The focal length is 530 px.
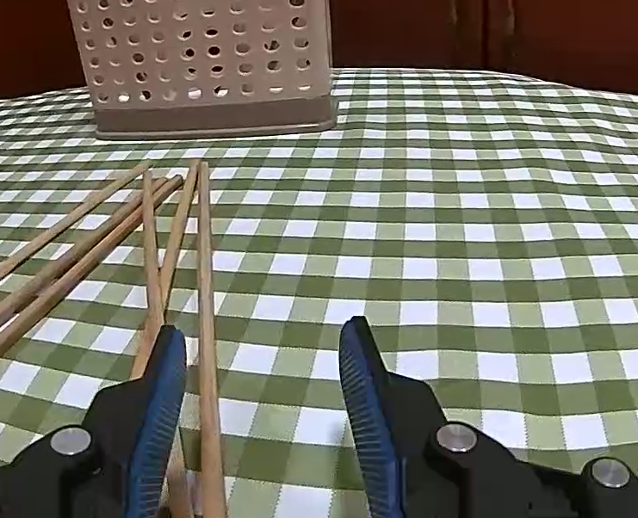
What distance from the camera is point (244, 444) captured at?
6.29 inches

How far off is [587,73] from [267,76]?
1.481 ft

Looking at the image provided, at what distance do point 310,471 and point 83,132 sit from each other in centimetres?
35.4

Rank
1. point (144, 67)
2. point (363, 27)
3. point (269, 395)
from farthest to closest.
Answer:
point (363, 27)
point (144, 67)
point (269, 395)

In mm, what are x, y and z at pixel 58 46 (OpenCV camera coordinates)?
(-482, -394, 841)

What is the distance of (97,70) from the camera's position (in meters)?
0.346

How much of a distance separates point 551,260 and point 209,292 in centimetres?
15.4

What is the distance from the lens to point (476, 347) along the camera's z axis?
18.8 centimetres

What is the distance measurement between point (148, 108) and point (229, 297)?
0.664 ft

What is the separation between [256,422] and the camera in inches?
6.54

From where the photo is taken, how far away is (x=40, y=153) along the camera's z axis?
0.370 metres

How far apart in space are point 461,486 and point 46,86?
0.994 meters

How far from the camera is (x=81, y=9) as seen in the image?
0.318 m

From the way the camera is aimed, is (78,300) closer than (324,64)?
Yes

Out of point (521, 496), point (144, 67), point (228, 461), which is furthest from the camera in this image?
point (144, 67)

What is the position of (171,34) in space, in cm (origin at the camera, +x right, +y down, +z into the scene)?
(-9.7, -15.0, 32.1)

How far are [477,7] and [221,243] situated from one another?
0.521 metres

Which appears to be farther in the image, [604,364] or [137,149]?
[137,149]

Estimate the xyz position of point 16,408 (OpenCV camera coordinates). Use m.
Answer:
(-0.110, 0.058, 0.167)

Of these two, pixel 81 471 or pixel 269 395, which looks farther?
pixel 269 395

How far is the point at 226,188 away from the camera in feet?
0.980

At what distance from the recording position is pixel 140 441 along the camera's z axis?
85 mm

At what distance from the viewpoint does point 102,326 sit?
0.205 meters
